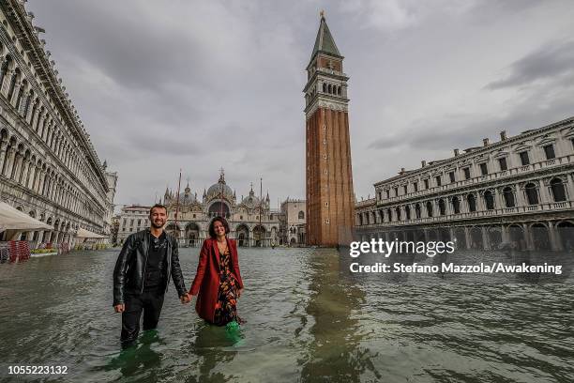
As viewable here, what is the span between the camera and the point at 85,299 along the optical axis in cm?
655

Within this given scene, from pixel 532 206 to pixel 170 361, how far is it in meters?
34.4

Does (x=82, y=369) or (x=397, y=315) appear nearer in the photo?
(x=82, y=369)

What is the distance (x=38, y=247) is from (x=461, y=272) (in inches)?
1082

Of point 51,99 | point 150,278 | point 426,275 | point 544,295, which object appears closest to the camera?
point 150,278

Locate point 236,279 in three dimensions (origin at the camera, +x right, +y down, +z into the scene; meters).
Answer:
(-0.71, 1.24, 4.21)

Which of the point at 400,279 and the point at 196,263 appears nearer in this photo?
the point at 400,279

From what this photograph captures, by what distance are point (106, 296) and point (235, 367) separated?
544 centimetres

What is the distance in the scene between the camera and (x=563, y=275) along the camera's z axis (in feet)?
38.1

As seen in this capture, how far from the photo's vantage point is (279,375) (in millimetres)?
2975

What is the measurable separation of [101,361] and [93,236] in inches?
1344

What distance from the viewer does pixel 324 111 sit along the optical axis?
2165 inches

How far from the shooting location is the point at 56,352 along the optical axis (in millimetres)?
3553

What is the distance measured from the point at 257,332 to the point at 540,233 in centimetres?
3339

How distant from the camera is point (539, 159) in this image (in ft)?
90.7

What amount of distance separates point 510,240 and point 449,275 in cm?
2367

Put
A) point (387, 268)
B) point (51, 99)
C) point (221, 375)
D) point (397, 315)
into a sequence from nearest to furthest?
point (221, 375), point (397, 315), point (387, 268), point (51, 99)

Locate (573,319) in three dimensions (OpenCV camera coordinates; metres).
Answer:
(4.84, 2.16, 5.04)

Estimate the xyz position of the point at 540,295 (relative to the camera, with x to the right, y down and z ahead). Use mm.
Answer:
(6206, 2535, 7293)

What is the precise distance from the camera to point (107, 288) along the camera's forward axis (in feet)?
26.7

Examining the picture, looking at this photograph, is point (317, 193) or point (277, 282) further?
point (317, 193)

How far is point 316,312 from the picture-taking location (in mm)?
5539

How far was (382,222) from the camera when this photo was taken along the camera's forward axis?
48062 mm
